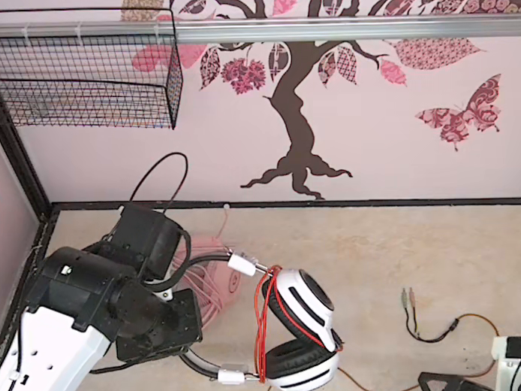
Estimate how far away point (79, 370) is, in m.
0.457
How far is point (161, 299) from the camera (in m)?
0.635
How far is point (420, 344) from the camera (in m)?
1.007
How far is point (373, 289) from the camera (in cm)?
108.5
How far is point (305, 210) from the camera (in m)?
1.238
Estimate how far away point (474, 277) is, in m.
1.119
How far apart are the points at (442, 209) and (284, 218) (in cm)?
35.9
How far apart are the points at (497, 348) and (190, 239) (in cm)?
43.6
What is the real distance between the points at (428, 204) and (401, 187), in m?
0.075
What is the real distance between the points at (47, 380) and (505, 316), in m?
0.872
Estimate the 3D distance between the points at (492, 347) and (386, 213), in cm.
53.2
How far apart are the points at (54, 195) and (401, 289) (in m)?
0.823
